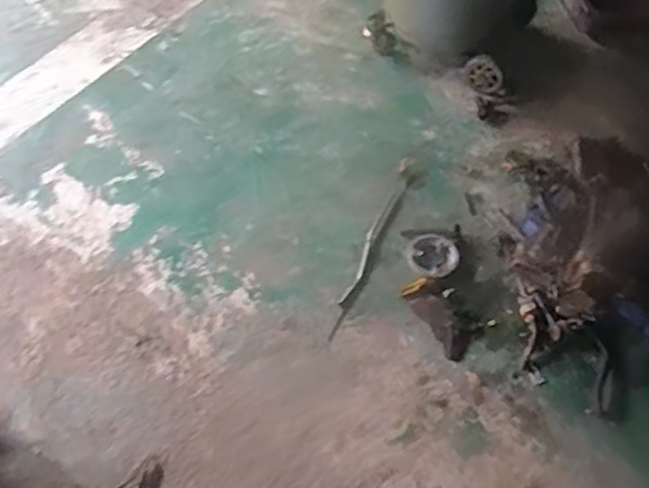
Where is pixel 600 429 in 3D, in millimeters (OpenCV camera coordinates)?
(560, 376, 1386)

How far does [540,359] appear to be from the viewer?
4.828 ft

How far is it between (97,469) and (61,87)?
1.016 meters

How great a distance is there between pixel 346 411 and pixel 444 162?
70.8 centimetres

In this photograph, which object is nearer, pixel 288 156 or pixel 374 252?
pixel 374 252

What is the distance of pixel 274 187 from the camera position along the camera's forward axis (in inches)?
67.04

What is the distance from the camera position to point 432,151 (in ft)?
5.820

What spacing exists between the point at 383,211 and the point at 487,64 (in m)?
0.569

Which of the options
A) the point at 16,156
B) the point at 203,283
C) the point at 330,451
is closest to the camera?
the point at 330,451

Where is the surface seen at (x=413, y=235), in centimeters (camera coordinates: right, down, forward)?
(21.3, -2.0, 163.2)

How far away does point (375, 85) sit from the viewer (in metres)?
1.996

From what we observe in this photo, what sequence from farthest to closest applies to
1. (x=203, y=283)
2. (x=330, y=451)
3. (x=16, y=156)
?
(x=16, y=156), (x=203, y=283), (x=330, y=451)

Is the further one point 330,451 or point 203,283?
point 203,283

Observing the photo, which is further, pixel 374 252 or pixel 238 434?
pixel 374 252

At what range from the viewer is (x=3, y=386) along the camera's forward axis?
140.3 cm

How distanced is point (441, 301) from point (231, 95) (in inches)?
31.77

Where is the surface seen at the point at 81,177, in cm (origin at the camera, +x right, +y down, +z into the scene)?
(-60.3, -16.5, 169.0)

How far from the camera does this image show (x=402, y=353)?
4.818ft

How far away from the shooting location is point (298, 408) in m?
1.406

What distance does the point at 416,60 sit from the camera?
2.028m

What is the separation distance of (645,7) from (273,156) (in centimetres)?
125.0

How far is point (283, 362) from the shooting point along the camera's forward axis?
1.461m

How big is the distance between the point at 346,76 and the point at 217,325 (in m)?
0.850
